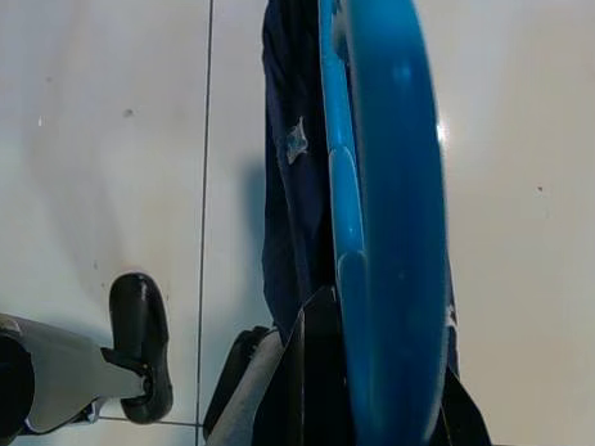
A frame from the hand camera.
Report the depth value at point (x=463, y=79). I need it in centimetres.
Approx. 63.7 centimetres.
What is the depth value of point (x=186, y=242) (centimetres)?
Approx. 67.2 centimetres.
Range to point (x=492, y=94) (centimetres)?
Approx. 63.6 centimetres.
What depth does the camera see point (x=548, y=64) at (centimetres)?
Approx. 63.3 centimetres.
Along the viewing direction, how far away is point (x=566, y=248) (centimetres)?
Approx. 63.9 centimetres.
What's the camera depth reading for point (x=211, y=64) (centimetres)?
Approx. 66.2 centimetres.
